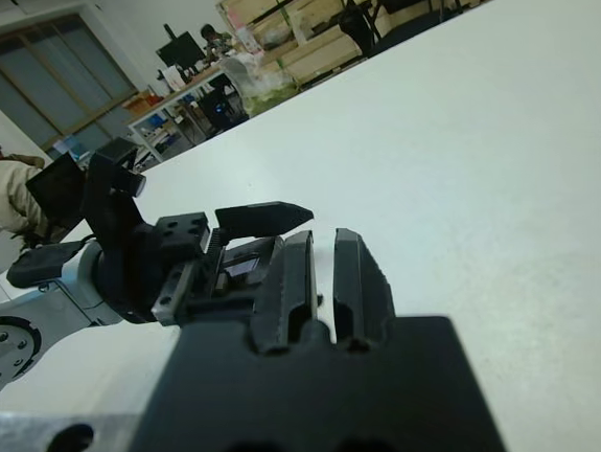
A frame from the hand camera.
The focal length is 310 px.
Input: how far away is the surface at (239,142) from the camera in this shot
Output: 61.3 cm
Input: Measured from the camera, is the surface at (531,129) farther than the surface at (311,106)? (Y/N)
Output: N
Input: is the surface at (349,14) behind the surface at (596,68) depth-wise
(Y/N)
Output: Y
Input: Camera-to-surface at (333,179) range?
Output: 33.4 cm
